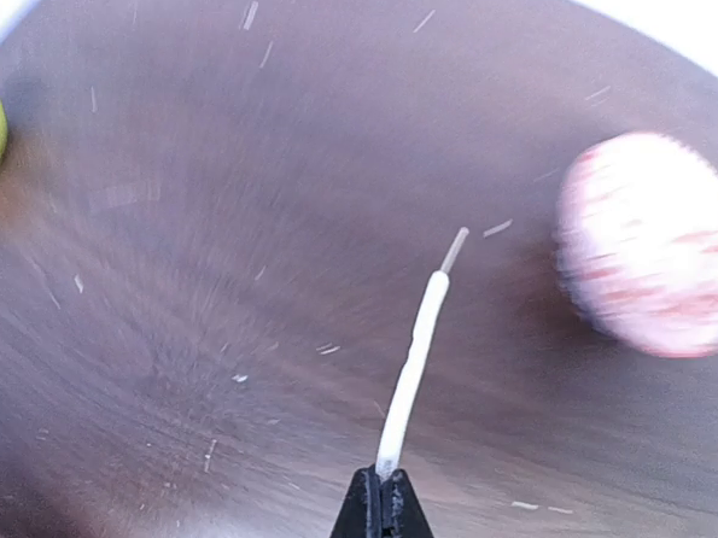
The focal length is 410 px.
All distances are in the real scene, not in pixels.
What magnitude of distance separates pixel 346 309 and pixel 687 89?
36.3cm

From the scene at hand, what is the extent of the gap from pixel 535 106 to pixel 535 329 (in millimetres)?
155

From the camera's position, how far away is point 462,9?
11.18 inches

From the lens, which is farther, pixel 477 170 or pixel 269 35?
pixel 269 35

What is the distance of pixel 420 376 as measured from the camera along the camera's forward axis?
0.197 metres

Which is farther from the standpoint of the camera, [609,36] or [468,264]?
[609,36]

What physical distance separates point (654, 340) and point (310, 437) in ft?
0.552

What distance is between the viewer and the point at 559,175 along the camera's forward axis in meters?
0.232

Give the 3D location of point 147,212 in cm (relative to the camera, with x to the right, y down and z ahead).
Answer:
(-13.0, -3.4, 22.8)

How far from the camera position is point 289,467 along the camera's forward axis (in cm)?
18.4

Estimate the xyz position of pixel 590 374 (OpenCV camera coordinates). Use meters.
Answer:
(0.126, 0.058, 0.194)

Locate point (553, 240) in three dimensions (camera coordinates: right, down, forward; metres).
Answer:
(0.112, -0.016, 0.219)

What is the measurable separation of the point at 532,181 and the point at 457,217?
5.7cm

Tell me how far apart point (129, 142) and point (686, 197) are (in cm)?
35.8

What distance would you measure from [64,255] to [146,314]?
8.2 cm

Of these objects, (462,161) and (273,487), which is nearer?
(273,487)

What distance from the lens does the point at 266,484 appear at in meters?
0.181

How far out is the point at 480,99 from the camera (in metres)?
0.251

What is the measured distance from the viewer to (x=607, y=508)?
0.558ft

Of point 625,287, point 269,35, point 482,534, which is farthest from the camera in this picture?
point 269,35

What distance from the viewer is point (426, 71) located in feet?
0.849

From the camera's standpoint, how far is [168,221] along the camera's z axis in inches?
8.89

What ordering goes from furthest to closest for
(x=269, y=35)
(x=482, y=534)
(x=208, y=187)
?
(x=269, y=35), (x=208, y=187), (x=482, y=534)
